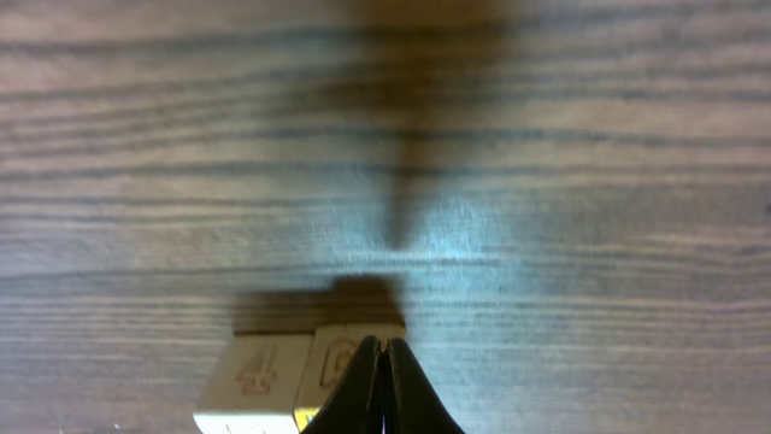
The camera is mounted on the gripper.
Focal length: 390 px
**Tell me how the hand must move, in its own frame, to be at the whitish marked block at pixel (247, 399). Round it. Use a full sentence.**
The TCP reaches the whitish marked block at pixel (247, 399) after a tool-frame translation of 4 centimetres left, 2 centimetres down and 1 centimetre forward.

